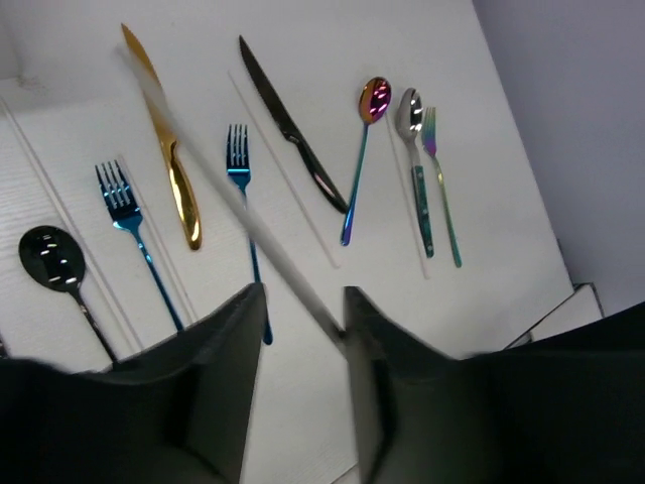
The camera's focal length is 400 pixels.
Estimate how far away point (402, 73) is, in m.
0.514
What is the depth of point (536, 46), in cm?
60.7
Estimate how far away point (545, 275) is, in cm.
60.1
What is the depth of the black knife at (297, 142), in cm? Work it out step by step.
Actual size ≈ 19.9 cm
Endpoints: (240, 50), (341, 212)
Size in pixels = √((341 - 240)² + (212 - 50)²) = 191 px
Depth = focal length × actual size / size in pixels = 400 × 19.9 / 191 = 41.7 cm
